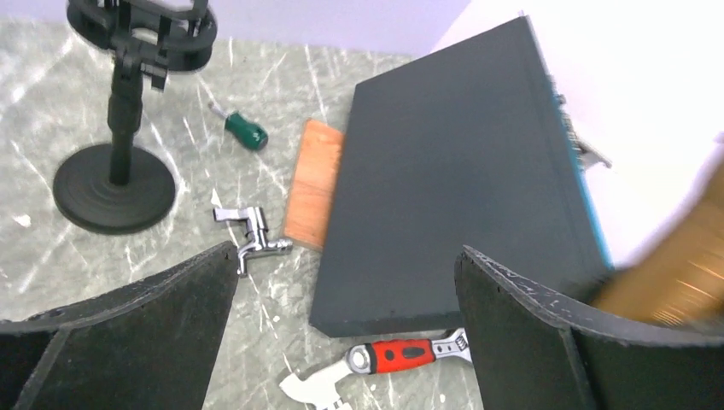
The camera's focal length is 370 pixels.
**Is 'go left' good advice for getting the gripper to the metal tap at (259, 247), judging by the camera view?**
yes

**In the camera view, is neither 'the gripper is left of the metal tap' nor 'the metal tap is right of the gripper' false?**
no

